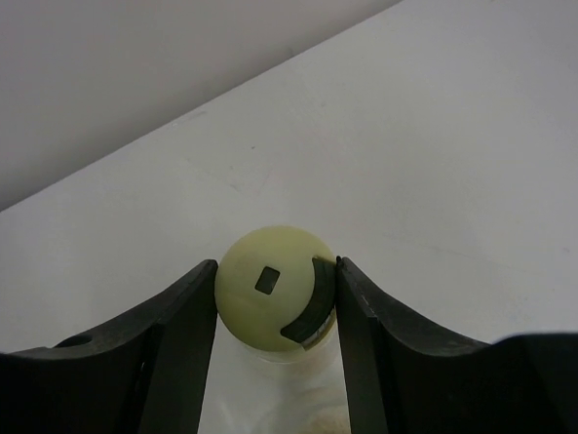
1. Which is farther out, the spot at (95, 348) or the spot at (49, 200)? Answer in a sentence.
Given the spot at (95, 348) and the spot at (49, 200), the farther one from the lens is the spot at (49, 200).
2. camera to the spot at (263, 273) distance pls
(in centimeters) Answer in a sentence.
The image puts the spot at (263, 273) at a depth of 14.1 cm.
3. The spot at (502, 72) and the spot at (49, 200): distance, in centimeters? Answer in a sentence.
The spot at (502, 72) and the spot at (49, 200) are 37.0 cm apart.
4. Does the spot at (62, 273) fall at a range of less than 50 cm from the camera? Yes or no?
Yes
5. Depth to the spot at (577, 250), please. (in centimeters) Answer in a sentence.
Seen from the camera, the spot at (577, 250) lies at a depth of 22.7 cm.
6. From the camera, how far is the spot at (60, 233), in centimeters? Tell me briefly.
The depth at the spot at (60, 233) is 29.3 cm.
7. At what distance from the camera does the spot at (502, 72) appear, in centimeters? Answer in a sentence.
Measured from the camera, the spot at (502, 72) is 29.2 cm away.
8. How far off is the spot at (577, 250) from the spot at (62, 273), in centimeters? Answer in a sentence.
The direct distance between the spot at (62, 273) and the spot at (577, 250) works out to 34.1 cm.
